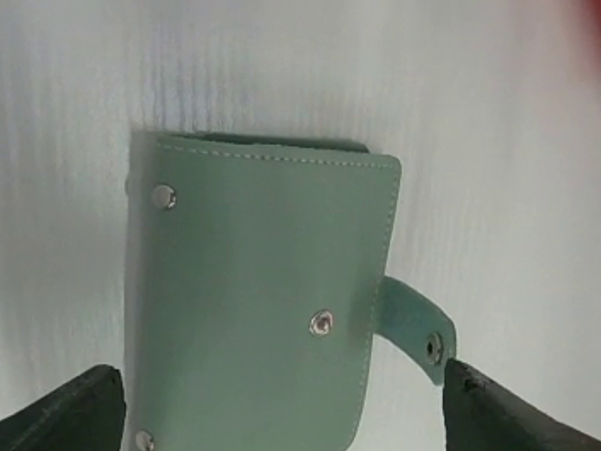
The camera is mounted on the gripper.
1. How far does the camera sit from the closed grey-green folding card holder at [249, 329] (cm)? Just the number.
19.2
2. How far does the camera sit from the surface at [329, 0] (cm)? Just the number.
20.3
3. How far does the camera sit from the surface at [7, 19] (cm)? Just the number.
15.8
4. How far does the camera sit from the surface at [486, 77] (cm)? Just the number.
24.1
